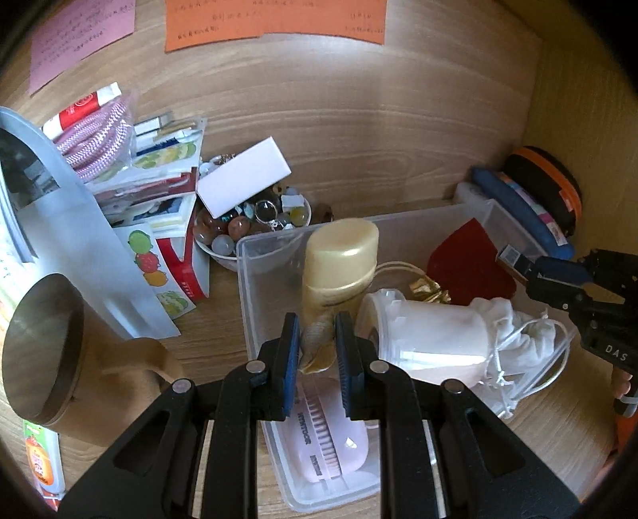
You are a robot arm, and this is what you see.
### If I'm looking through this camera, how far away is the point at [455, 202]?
33.6 centimeters

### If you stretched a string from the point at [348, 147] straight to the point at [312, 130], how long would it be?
4.7 centimeters

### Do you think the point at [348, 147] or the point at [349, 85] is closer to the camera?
the point at [349, 85]

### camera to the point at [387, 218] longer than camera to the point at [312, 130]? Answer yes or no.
no

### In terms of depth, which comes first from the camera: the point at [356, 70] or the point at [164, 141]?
the point at [164, 141]

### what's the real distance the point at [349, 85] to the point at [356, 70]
1.8 centimeters

